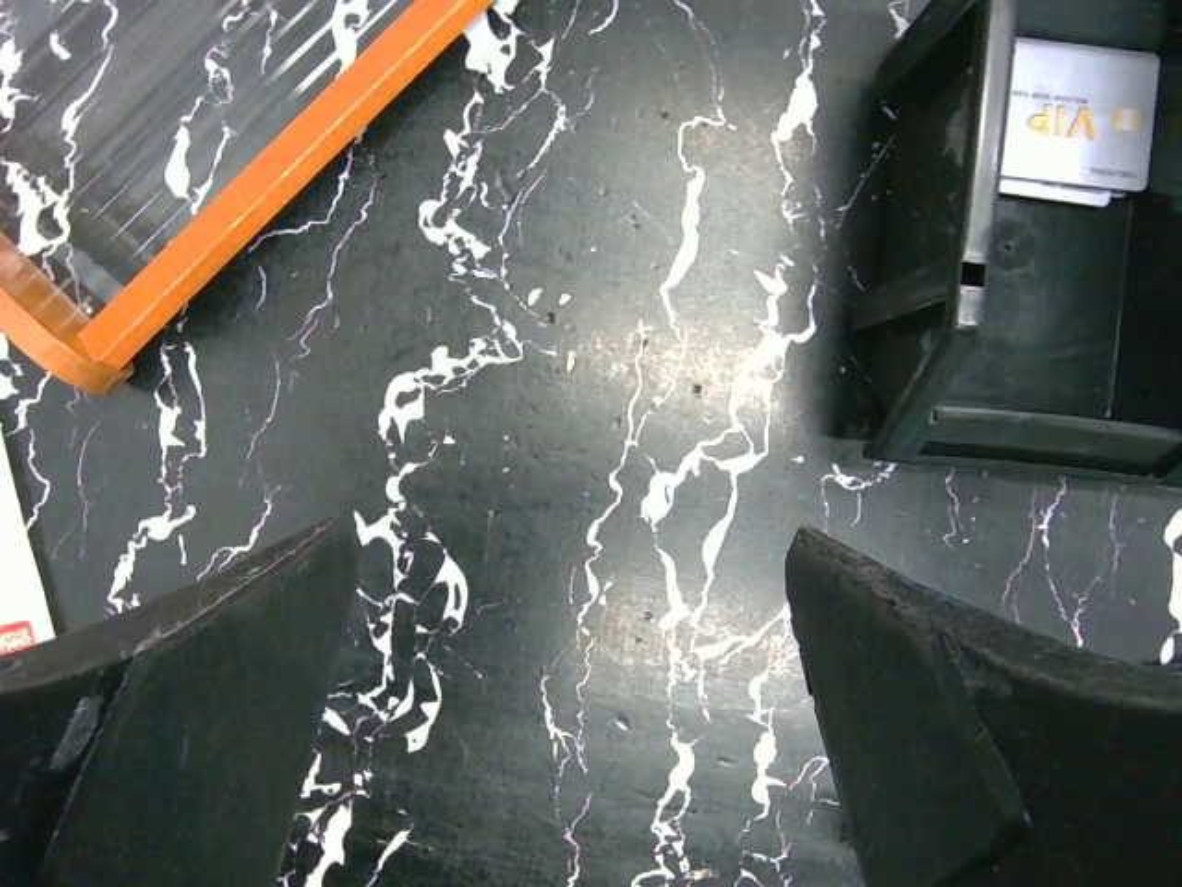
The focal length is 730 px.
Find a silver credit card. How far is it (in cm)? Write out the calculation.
Position in the image: (1081, 100)
Edge pixels: (1073, 186), (1089, 47)
Size in the image = sqrt((1089 - 1073)^2 + (186 - 47)^2) = 140 px
Actual size: about 5.3 cm
Distance = focal length * actual size / size in the image = 730 * 5.3 / 140 = 27.6 cm
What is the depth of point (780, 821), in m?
0.29
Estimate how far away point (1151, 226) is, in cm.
27.9
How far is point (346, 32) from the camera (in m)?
0.28
